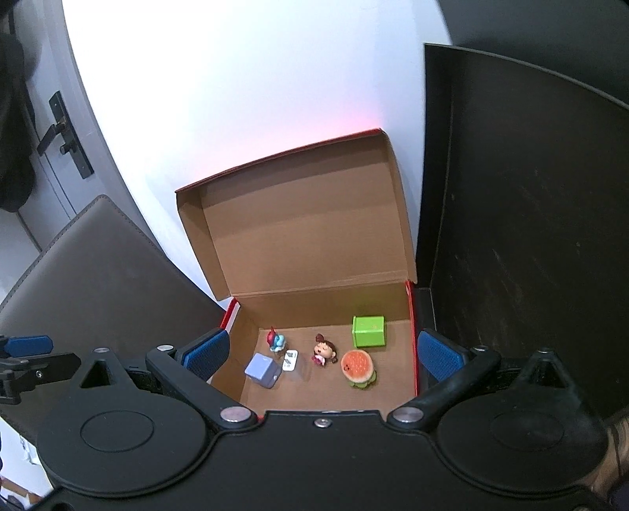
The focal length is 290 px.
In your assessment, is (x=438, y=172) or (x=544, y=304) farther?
(x=438, y=172)

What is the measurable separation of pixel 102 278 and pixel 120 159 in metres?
0.226

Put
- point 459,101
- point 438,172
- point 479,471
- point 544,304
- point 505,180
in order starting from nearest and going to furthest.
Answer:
point 479,471 < point 544,304 < point 505,180 < point 459,101 < point 438,172

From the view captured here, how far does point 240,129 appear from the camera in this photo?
14.18 inches

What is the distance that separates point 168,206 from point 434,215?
1.467ft

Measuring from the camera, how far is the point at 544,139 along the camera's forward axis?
122 mm

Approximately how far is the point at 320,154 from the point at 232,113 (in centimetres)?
13.5

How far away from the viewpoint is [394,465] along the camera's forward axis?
0.043 m

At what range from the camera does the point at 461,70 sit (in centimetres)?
21.9

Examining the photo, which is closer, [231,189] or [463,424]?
[463,424]

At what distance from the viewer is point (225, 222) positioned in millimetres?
438

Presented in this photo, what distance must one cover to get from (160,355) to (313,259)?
0.350 m

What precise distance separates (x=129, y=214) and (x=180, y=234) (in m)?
0.120

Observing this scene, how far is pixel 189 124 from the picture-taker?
1.187 feet

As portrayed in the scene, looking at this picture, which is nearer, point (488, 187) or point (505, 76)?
point (505, 76)

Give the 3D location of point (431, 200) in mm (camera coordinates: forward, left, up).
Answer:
(379, -150, 85)

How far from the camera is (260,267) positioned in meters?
0.456

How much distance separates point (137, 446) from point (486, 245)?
0.915 ft

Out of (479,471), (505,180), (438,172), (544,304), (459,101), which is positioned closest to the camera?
(479,471)

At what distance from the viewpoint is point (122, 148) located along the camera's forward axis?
0.398m

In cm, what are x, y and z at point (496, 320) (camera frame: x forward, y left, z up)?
(21.5, -14.7, -4.9)

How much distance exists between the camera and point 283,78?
0.303 m

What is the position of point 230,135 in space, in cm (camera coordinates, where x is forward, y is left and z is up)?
(36.8, 12.9, 17.7)
